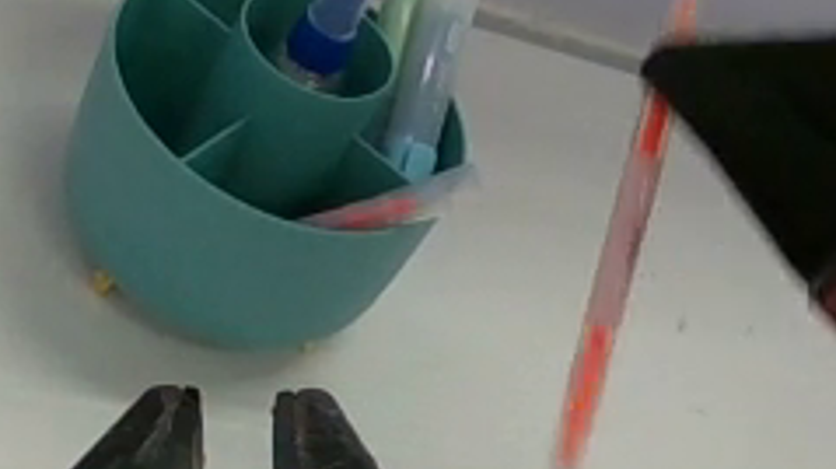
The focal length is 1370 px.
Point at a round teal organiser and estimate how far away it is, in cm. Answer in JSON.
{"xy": [201, 155], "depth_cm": 51.6}
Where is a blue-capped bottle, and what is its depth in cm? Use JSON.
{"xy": [320, 47], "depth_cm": 50.8}
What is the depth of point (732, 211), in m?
0.758
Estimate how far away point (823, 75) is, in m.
0.322
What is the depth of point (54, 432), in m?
0.503
